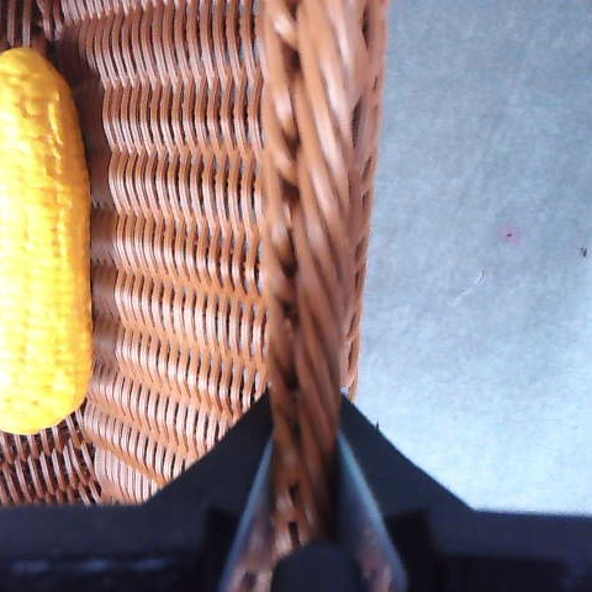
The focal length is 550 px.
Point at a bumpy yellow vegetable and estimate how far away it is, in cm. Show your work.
Position in the image: (26, 242)
Edges: (27, 47), (27, 434)
Apparent size = 434 - 47 = 387 px
Real size ≈ 14.6 cm
Depth = focal length * real size / apparent size = 550 * 14.6 / 387 = 20.7 cm
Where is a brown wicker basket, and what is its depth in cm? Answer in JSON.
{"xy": [307, 184], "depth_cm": 9.8}
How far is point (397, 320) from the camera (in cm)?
31.7
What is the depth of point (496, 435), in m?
0.312
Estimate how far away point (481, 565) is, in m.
0.054
